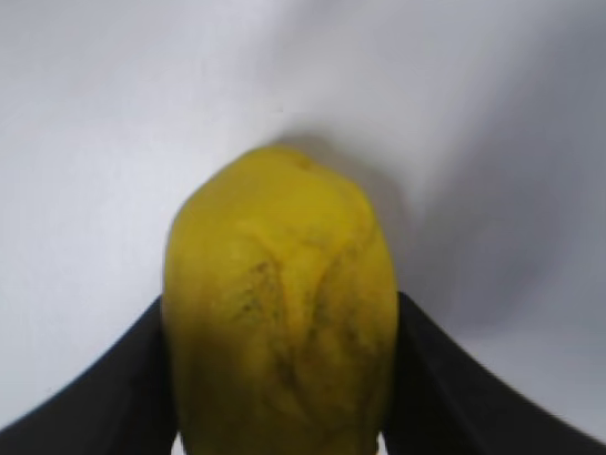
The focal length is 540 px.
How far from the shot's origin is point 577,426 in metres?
0.148

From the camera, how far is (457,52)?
12.1 centimetres

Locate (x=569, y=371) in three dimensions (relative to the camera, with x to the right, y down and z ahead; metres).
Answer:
(0.067, 0.036, 0.141)

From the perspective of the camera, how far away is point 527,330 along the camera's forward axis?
5.46 inches

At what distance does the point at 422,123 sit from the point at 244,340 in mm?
66

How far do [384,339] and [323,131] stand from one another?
0.053 metres

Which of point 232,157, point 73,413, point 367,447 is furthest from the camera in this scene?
point 232,157

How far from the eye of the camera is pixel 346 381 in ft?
0.319

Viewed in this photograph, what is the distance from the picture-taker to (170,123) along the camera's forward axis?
0.132 meters

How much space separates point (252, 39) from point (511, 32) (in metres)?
0.057

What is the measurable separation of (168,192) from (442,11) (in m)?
0.077

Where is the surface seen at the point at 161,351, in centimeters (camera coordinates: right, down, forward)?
(-2.5, 2.2, 9.5)

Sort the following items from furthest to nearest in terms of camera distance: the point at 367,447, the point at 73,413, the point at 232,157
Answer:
the point at 232,157
the point at 367,447
the point at 73,413

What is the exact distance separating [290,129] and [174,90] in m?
0.029

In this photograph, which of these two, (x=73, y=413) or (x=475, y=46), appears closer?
(x=73, y=413)

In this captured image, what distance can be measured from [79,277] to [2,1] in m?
0.072

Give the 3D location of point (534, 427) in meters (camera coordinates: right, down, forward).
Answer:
(0.030, 0.026, 0.072)

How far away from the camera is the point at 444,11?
119 mm

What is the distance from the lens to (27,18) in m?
0.128

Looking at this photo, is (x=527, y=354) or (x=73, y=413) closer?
(x=73, y=413)

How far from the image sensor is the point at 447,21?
0.120 metres

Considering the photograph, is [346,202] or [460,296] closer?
[346,202]

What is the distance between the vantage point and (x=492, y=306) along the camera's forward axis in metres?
0.138
